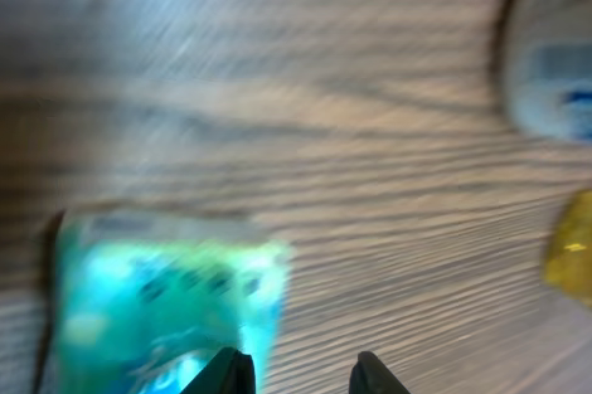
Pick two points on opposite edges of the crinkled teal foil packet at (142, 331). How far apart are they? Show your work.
Actual size ≈ 5.1 cm
Endpoints: (54, 326), (274, 340)
Size in the image = √((274 - 54)² + (340 - 326)²) = 220 px
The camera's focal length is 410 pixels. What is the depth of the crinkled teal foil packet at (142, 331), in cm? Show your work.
Depth = focal length × actual size / size in the image = 410 × 5.1 / 220 = 9.5 cm
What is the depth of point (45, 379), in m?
0.106
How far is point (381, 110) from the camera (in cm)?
13.2
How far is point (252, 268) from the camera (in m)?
0.098
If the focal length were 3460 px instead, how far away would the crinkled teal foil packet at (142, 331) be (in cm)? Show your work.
Depth = focal length × actual size / size in the image = 3460 × 5.1 / 220 = 80.2 cm
